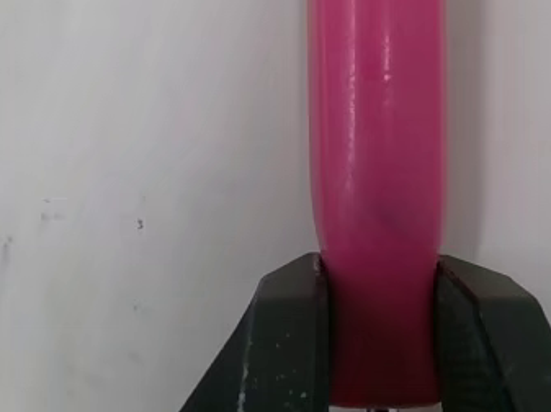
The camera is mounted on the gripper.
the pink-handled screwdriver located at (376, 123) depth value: 8.9 cm.
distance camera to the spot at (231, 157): 11.1 cm.
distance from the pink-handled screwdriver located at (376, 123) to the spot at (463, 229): 2.6 cm.
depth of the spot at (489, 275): 8.6 cm.
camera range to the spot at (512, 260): 10.0 cm.
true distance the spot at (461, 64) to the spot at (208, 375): 6.5 cm.
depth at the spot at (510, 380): 6.4 cm.
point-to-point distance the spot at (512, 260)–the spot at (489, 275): 1.7 cm.
